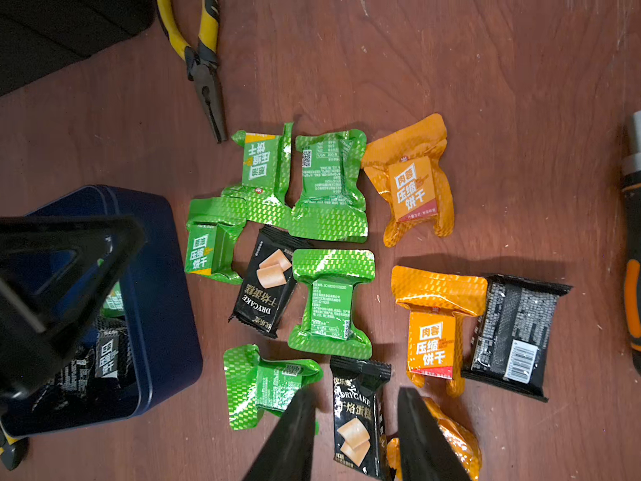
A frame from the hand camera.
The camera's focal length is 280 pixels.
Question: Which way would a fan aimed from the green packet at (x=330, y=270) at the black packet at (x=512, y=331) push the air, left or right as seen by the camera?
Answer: right

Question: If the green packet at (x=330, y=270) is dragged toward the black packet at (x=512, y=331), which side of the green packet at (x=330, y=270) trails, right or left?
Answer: left

